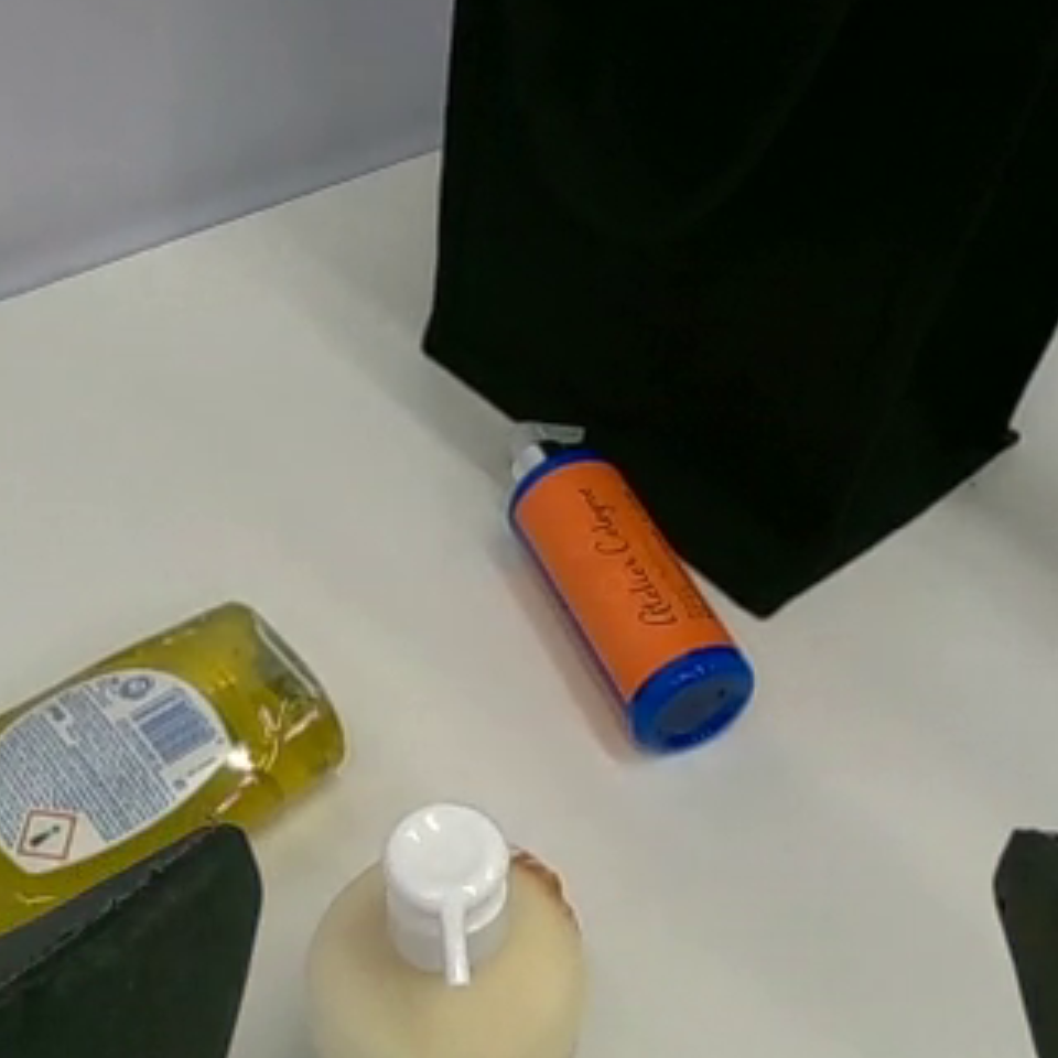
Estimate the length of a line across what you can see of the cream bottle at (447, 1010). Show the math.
True size ~ 7.3 cm
Edge pixels: (309, 1010), (583, 1010)
Apparent size = 583 - 309 = 274 px
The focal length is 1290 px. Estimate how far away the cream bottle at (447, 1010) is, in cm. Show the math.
Depth = focal length * true size / apparent size = 1290 * 7.3 / 274 = 34.4 cm
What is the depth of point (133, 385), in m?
0.647
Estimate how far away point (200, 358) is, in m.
0.667
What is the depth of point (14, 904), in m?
0.429
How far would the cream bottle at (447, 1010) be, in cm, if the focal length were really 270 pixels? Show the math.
Depth = focal length * true size / apparent size = 270 * 7.3 / 274 = 7.2 cm
